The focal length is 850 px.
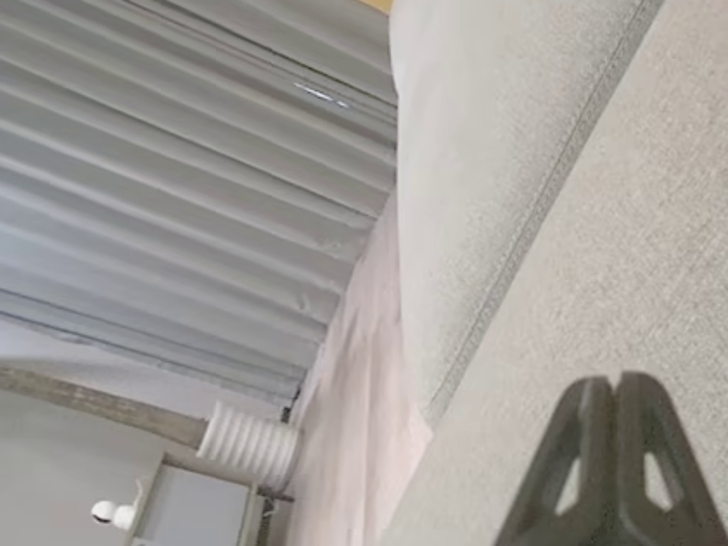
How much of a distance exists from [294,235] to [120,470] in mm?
1217

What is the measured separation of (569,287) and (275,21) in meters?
3.555

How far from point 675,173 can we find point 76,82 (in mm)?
3889

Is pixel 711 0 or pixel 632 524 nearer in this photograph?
pixel 632 524

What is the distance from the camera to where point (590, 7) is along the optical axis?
572 mm

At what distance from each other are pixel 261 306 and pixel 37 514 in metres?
1.328

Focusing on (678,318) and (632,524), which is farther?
(678,318)

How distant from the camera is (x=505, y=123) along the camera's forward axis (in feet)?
2.108

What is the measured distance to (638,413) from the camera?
9.0 centimetres

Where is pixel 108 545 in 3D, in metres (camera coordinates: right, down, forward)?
(-0.862, 0.951, 3.229)

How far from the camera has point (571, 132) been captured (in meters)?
0.571

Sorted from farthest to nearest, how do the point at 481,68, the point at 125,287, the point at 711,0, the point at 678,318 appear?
the point at 125,287 → the point at 481,68 → the point at 711,0 → the point at 678,318

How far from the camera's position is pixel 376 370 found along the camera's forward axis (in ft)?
9.017

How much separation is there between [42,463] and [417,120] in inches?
113.70

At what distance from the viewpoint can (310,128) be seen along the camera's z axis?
386.3 cm

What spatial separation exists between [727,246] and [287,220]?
384.9 centimetres

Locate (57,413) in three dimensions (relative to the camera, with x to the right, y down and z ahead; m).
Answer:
(-1.160, 0.564, 3.743)

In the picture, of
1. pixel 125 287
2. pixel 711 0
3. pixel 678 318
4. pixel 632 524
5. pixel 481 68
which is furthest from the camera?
pixel 125 287

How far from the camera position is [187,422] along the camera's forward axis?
372.9cm

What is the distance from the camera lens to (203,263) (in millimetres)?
4157

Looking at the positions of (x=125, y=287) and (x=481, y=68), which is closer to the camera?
(x=481, y=68)

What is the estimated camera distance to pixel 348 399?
2.980 metres

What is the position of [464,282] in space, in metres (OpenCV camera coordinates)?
(0.074, 0.007, 0.648)
